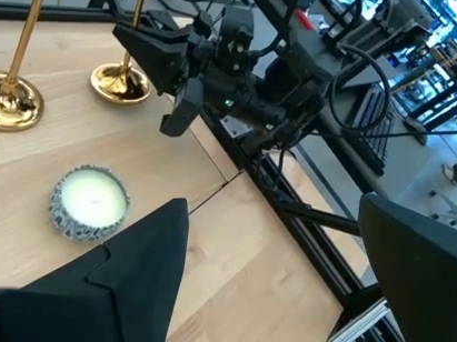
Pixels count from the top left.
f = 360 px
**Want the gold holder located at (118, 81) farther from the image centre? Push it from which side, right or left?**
right

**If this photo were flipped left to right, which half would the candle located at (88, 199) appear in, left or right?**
right

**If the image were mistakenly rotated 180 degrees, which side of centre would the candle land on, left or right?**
right

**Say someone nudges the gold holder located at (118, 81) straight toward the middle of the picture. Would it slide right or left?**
right

